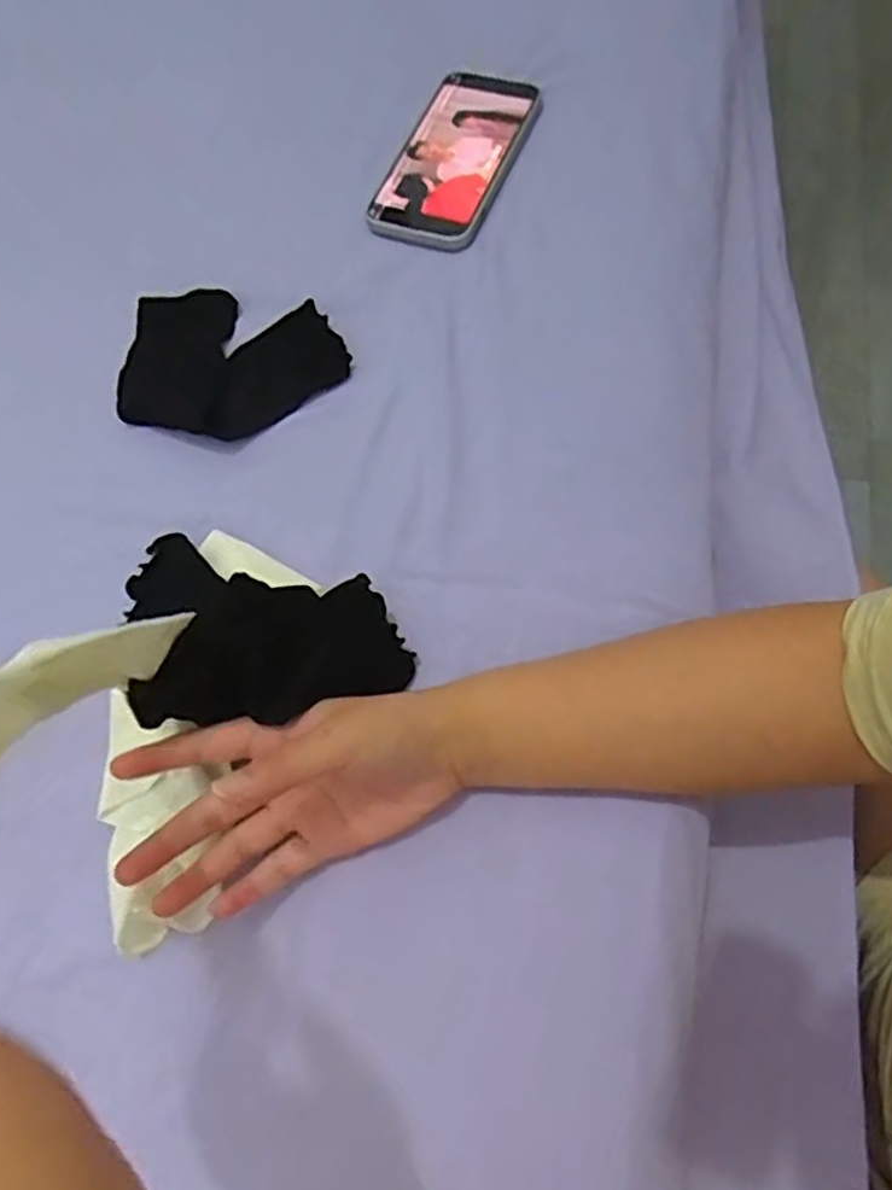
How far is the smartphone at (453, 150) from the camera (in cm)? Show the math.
Edges: (501, 78), (411, 244)
True size parallel to the image plane ~ 13.4 cm
Apparent size = sqrt((501 - 411)**2 + (244 - 78)**2) = 189 px
Focal length ~ 740 px
Distance = focal length * true size / apparent size = 740 * 13.4 / 189 = 52.5 cm
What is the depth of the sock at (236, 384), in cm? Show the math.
Edges: (126, 353), (347, 378)
True size parallel to the image plane ~ 14.1 cm
Apparent size = sqrt((347 - 126)**2 + (378 - 353)**2) = 222 px
Distance = focal length * true size / apparent size = 740 * 14.1 / 222 = 47.0 cm
